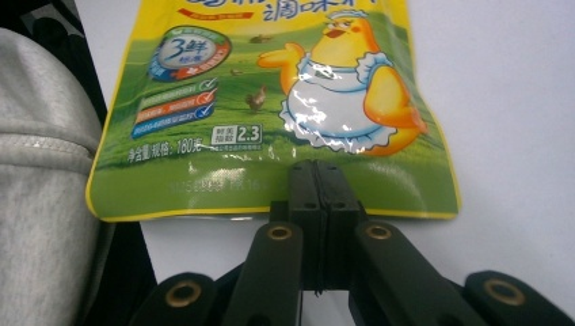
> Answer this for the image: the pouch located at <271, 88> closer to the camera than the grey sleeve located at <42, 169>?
Yes.
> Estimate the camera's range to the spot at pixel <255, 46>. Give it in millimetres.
Maybe 130 millimetres.
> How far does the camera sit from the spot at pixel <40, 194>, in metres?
I'd estimate 0.150 metres.
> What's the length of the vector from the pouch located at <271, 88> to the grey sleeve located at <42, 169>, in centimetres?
My estimate is 12.9 centimetres.
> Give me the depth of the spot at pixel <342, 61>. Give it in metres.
It's about 0.120 metres away.
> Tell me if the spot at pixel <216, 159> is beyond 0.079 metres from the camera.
Yes.
